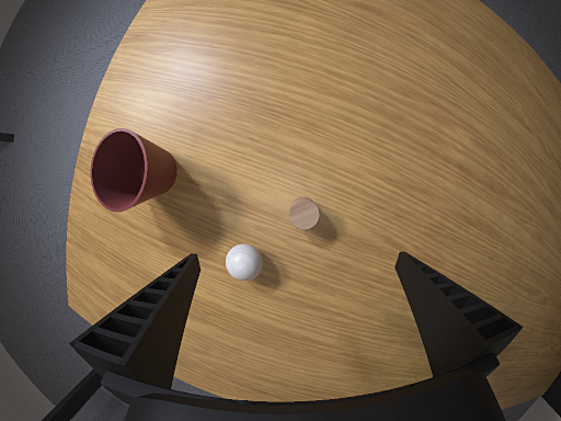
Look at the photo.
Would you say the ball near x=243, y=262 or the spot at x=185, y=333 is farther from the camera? The spot at x=185, y=333 is more distant.
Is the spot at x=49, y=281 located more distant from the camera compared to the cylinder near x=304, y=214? yes
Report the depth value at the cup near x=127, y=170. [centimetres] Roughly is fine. I'd estimate 23 centimeters.
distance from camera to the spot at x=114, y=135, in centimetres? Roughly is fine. 18 centimeters, roughly.
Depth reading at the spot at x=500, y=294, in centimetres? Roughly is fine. About 25 centimeters from the camera.
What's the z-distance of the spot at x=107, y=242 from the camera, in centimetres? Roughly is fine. Roughly 28 centimeters.
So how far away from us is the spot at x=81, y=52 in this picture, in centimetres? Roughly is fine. The camera is 86 centimeters from the spot at x=81, y=52.
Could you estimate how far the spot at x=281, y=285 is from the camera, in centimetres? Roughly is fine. It's about 26 centimeters away.
